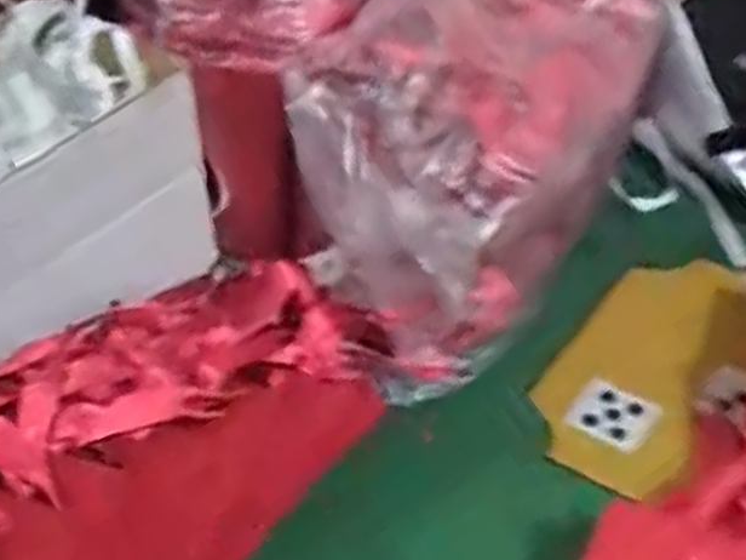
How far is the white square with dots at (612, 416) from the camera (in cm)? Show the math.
Endpoints: (574, 398), (650, 434)
True span ≈ 5.3 cm
Span in the image = √((650 - 574)² + (434 - 398)²) = 84 px
Focal length ≈ 910 px
Depth = focal length · true span / span in the image = 910 · 5.3 / 84 = 57.4 cm
